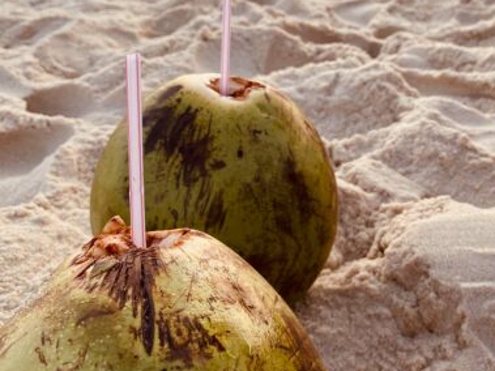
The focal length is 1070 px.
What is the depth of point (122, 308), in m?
0.467
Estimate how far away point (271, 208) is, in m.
0.641
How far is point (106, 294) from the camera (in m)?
0.472
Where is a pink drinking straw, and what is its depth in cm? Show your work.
Pixel: (135, 150)
Endpoints: (133, 54), (137, 246)
Size in the image = √((137 − 133)² + (246 − 54)²) = 192 px
True size ≈ 8.9 cm
Distance from the camera = focal length × true size ÷ size in the image = 1070 × 8.9 ÷ 192 = 49.6 cm
